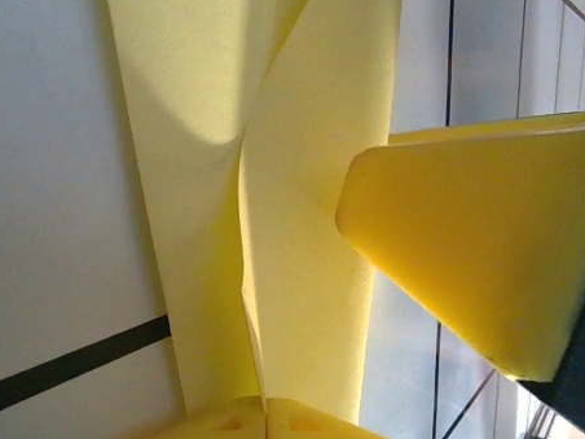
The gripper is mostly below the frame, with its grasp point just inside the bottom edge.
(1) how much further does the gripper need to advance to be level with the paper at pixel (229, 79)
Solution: 19 millimeters
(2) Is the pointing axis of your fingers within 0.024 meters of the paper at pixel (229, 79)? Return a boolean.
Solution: false
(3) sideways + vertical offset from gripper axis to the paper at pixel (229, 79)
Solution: left by 5 millimeters / up by 58 millimeters
